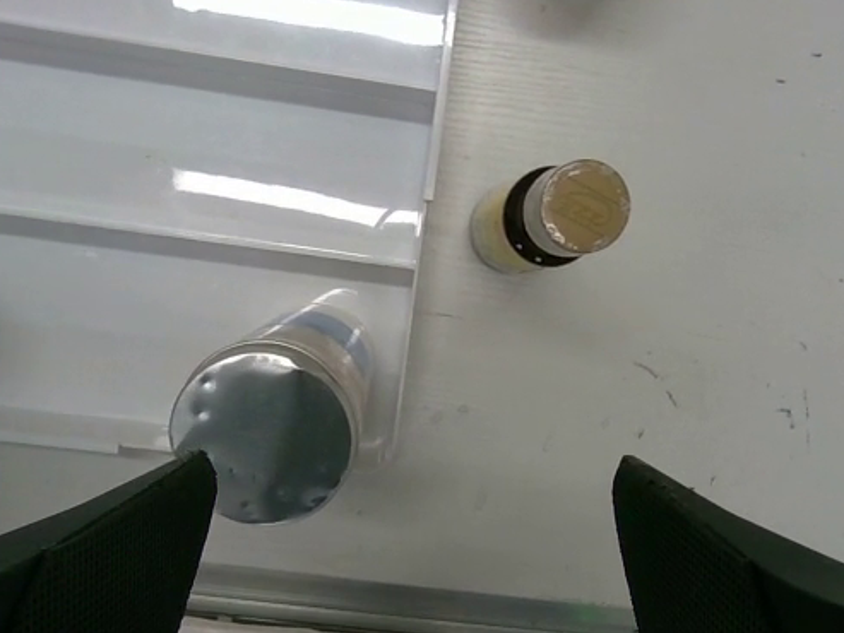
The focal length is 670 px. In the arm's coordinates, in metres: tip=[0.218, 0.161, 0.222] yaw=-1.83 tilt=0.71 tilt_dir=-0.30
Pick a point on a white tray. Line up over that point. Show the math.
White tray: pixel (141, 171)
Where the gripper would land: (418, 357)
Gap right in the image ≈ -0.136 m
Gap up in the image ≈ 0.092 m
Image right, in the arm's axes = (cos(yaw), sin(yaw)) = (cos(-1.83), sin(-1.83)) = (-0.256, -0.967)
Image up, in the arm's axes = (-sin(yaw), cos(yaw)) = (0.967, -0.256)
Move = gap right × image right + gap up × image up = -0.136 × (-0.256, -0.967) + 0.092 × (0.967, -0.256) = (0.124, 0.108) m
Goal = tip + move = (0.218, 0.161) + (0.124, 0.108) = (0.342, 0.269) m
Length of the move = √(0.124² + 0.108²) = 0.164 m
Already lined up (within 0.02 m)? 0.164 ≥ 0.02, so no
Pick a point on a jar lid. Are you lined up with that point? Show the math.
Jar lid: pixel (259, 408)
Where the gripper would land: (418, 357)
Gap right in the image ≈ -0.047 m
Gap up in the image ≈ 0.003 m
Image right, in the arm's axes = (cos(yaw), sin(yaw)) = (cos(-1.83), sin(-1.83)) = (-0.256, -0.967)
Image up, in the arm's axes = (-sin(yaw), cos(yaw)) = (0.967, -0.256)
Move = gap right × image right + gap up × image up = -0.047 × (-0.256, -0.967) + 0.003 × (0.967, -0.256) = (0.015, 0.045) m
Goal = tip + move = (0.218, 0.161) + (0.015, 0.045) = (0.233, 0.206) m
Length of the move = √(0.015² + 0.045²) = 0.047 m
Lined up (within 0.02 m)? 0.047 ≥ 0.02, so no
